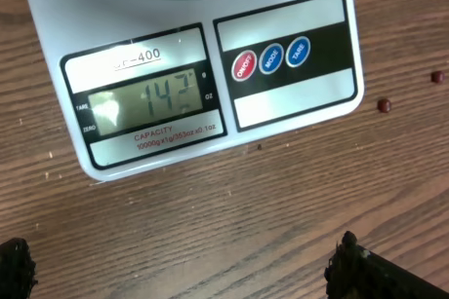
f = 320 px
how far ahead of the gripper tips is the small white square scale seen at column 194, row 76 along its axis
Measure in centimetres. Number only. 8.1
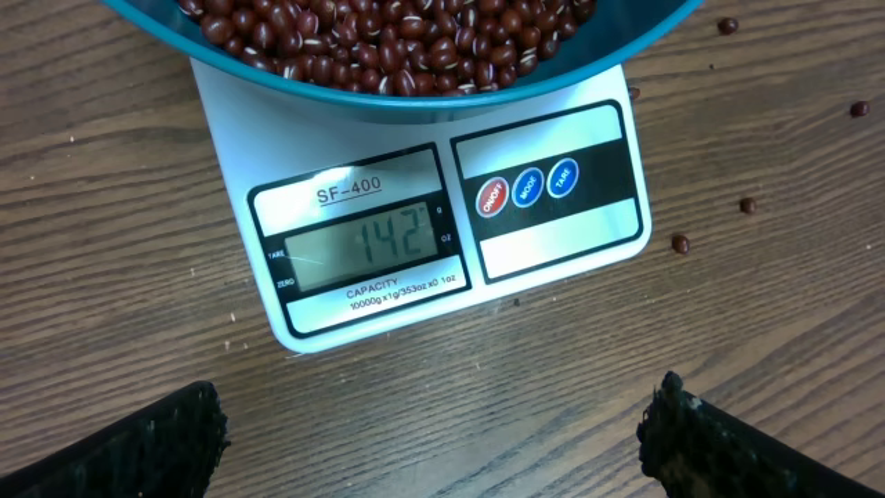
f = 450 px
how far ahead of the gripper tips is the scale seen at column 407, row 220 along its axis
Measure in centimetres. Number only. 8.1
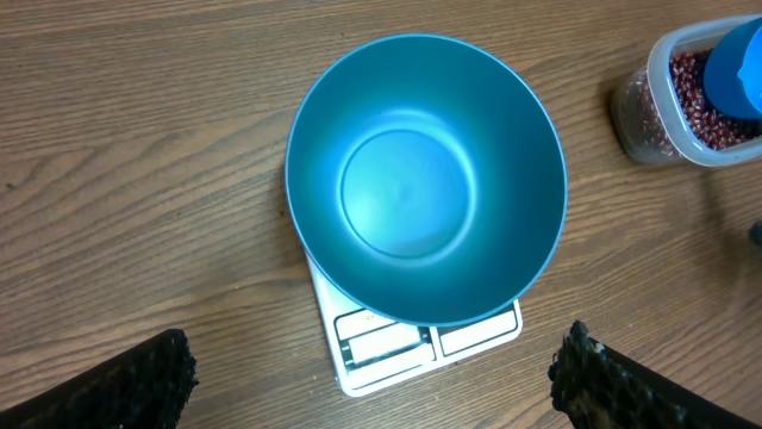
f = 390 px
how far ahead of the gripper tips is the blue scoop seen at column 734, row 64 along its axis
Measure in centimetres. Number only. 25.9
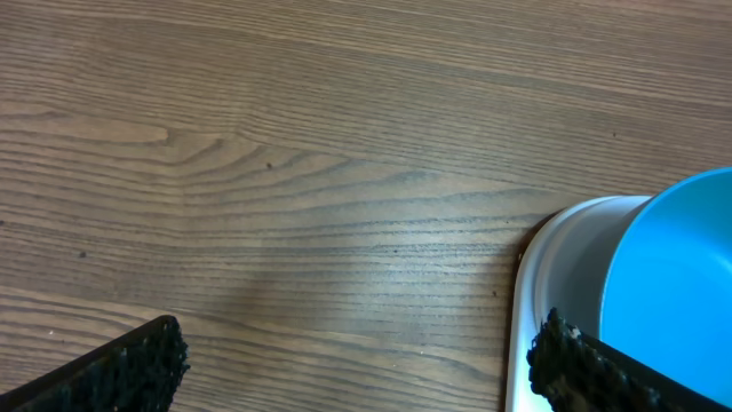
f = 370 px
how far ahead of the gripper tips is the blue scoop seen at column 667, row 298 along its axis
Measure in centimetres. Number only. 10.2
